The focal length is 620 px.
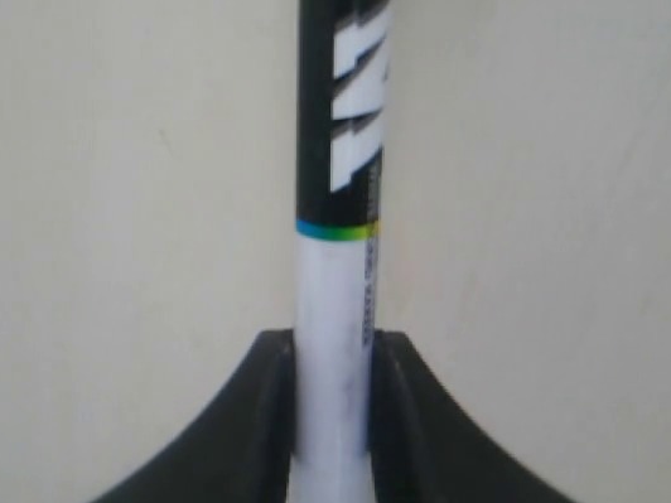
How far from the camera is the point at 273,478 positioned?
0.280 ft

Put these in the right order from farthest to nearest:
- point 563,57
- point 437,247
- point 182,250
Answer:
point 182,250, point 437,247, point 563,57

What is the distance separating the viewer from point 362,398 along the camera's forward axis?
0.107m

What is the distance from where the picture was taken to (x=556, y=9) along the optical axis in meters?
0.106

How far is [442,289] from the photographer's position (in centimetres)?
13.6

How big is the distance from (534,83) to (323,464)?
77 millimetres

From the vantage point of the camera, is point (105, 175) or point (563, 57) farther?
point (105, 175)

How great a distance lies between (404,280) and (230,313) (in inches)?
2.23

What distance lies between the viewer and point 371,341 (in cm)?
10.5

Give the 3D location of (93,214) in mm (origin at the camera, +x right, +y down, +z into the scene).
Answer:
(-74, -11, 190)

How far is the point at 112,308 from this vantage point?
201mm

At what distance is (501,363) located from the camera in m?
0.135

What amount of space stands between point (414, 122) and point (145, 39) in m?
0.076

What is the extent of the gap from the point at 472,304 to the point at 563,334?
0.019m

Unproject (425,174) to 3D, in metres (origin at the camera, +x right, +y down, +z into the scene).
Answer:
(0.019, -0.016, 0.129)

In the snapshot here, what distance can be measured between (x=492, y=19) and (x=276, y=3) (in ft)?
0.157

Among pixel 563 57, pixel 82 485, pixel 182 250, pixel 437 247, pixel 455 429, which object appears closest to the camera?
pixel 455 429

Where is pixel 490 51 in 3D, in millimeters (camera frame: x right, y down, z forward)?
(29, -37, 114)

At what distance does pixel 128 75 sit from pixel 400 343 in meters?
0.105

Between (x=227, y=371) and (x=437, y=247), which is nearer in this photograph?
(x=437, y=247)

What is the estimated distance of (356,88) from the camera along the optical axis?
87 mm

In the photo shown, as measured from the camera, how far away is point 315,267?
9.7 cm

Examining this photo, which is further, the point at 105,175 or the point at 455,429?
the point at 105,175
